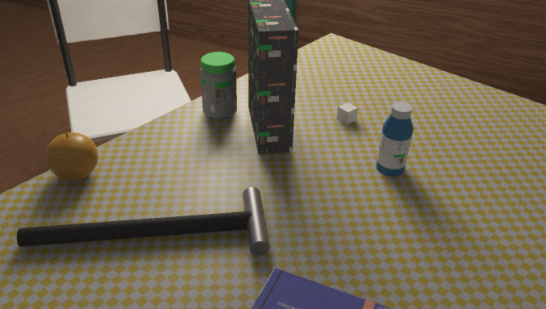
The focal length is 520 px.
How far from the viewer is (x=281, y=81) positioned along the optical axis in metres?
0.789

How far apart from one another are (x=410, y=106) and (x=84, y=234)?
49.7cm

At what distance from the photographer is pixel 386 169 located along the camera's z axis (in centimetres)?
81.7

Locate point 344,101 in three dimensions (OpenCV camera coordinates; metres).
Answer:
(0.140, -0.104, 1.013)

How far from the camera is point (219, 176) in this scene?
813mm

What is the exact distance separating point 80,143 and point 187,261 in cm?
25.6

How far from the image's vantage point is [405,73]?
1117mm

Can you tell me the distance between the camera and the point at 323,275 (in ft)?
2.144

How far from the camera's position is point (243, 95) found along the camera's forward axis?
1024 mm

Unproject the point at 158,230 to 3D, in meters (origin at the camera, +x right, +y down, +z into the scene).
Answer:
(-0.154, 0.102, 0.687)

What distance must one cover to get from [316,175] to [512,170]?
0.318 m

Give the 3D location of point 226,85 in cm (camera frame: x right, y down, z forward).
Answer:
(-8.2, -12.1, 90.8)

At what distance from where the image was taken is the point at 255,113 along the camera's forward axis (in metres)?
0.865

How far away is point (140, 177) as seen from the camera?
806 mm

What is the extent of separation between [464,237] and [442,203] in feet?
0.234

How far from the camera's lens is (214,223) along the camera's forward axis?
2.284 feet
